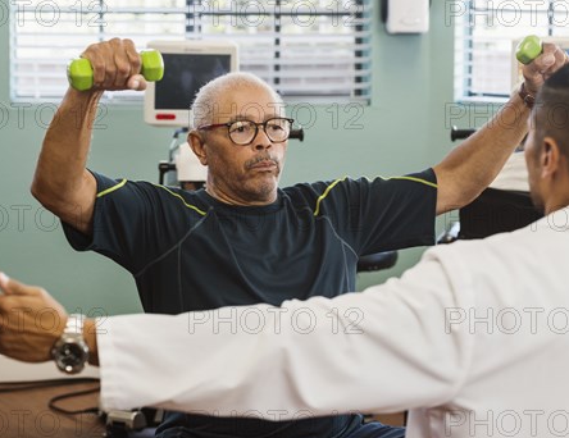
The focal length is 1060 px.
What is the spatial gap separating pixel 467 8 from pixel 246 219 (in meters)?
2.45

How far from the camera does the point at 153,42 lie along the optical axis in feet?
11.8

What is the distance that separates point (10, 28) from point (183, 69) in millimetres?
1004

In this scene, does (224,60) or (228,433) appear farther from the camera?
(224,60)

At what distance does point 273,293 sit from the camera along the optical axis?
6.99 ft

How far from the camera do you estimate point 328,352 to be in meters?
1.30

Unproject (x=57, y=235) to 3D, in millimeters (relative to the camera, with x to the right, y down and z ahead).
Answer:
(-897, 63, 4213)

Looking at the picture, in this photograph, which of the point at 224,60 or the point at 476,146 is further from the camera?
the point at 224,60

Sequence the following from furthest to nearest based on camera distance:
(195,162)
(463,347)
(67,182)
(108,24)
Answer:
1. (108,24)
2. (195,162)
3. (67,182)
4. (463,347)

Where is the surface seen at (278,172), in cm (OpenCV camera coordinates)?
(-1, -10, 229)

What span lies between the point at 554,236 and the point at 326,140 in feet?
9.61

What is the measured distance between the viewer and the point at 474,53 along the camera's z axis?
14.5 feet

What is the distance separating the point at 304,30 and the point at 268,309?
10.3 ft

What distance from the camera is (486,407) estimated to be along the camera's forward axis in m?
1.33

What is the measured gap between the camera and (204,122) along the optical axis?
7.67ft

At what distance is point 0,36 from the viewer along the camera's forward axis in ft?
13.7

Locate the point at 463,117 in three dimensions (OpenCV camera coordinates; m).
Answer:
(0.73, -0.42, 4.30)

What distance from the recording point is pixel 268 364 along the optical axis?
1300 millimetres

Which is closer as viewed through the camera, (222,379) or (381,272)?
(222,379)

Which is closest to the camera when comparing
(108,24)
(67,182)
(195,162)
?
(67,182)

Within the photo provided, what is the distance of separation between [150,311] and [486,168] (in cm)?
77

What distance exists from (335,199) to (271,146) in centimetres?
18

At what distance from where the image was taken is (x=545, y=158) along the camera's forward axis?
145 cm
